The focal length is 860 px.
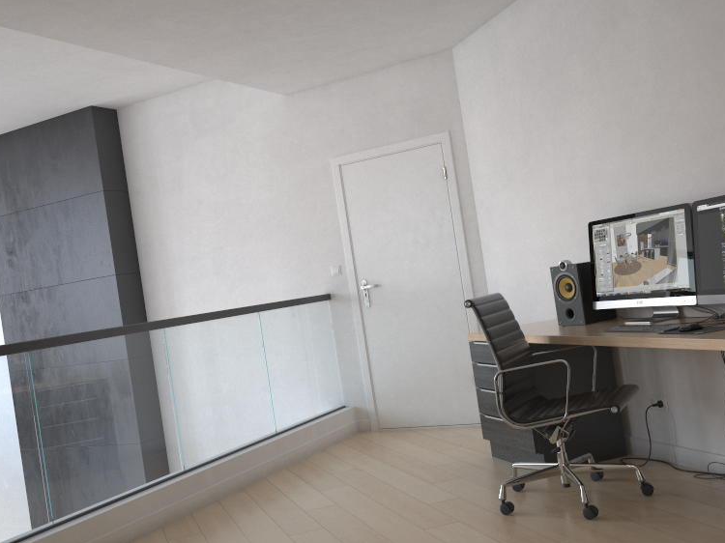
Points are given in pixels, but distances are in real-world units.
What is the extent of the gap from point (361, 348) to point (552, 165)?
87.0 inches

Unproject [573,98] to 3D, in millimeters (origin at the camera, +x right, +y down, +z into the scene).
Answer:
(1171, -964, 4859)

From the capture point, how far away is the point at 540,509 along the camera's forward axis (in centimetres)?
394

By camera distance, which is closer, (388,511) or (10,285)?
(388,511)

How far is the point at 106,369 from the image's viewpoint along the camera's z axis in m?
4.46

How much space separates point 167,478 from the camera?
187 inches

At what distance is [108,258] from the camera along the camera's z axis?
287 inches

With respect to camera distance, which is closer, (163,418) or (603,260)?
(603,260)

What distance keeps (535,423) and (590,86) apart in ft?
6.33

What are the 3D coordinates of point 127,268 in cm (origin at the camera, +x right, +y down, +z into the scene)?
(-206, -3, 741)

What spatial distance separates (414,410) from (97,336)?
2791 mm

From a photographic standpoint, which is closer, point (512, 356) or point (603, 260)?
point (512, 356)

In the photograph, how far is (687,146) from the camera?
4.06 metres

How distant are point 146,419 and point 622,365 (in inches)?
104

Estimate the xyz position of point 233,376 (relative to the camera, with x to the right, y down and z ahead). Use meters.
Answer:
(-0.83, 0.67, 5.46)

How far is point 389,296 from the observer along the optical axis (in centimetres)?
649

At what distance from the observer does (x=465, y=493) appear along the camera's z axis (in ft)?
14.4

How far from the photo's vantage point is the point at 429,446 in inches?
225

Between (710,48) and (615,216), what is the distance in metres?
1.06

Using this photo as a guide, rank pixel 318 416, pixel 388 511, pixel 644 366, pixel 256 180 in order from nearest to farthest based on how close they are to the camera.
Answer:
pixel 388 511 → pixel 644 366 → pixel 318 416 → pixel 256 180

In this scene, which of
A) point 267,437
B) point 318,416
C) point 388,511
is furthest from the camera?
point 318,416

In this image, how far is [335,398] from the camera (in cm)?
661

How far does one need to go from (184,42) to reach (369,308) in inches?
98.8
